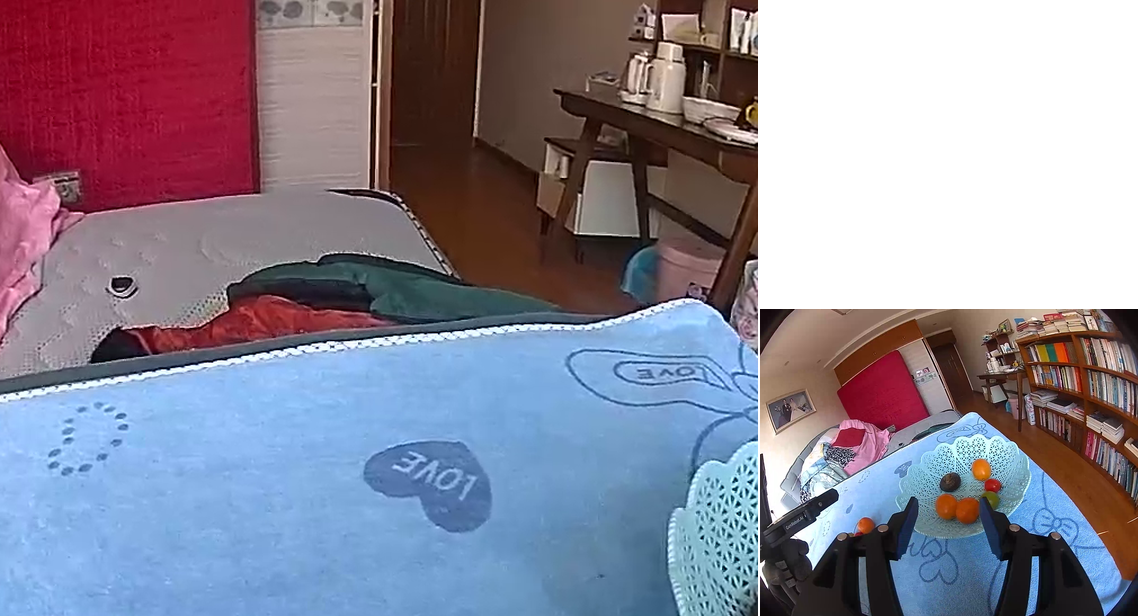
Input: What's the distance from my viewpoint to the surface at x=744, y=42? I need it in metres.
Output: The depth is 1.87 m.
Input: What's the distance from my viewpoint to the blue towel at x=266, y=583? I need it in metres.
Output: The depth is 0.29 m.
Input: What's the distance from my viewpoint to the surface at x=368, y=239? I need it in metres.
Output: The depth is 1.83 m.
Input: What's the distance from my viewpoint to the surface at x=458, y=182? I need it in metres.
Output: The depth is 4.08 m.
Input: What's the distance from my viewpoint to the surface at x=584, y=384? I need it in metres.
Output: The depth is 0.44 m.
Input: What's the distance from my viewpoint to the surface at x=497, y=235? I need it in metres.
Output: The depth is 3.18 m.
Input: Estimate, in the real 3D scene, the distance from the surface at x=499, y=238 to the blue towel at x=266, y=583. I need it in metres.
Output: ~2.92 m
Input: Can you measure the surface at x=584, y=384 to the surface at x=458, y=182? I need it in metres.
Output: My estimate is 3.74 m.
